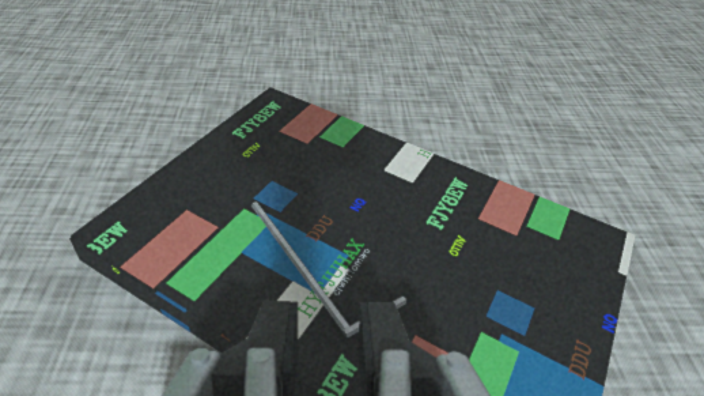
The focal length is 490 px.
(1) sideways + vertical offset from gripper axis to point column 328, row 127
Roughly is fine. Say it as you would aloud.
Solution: zero inches left / one inch up
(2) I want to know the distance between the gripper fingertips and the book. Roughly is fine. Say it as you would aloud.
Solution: three inches
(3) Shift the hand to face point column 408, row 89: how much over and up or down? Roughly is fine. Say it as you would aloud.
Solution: two inches right / one inch up
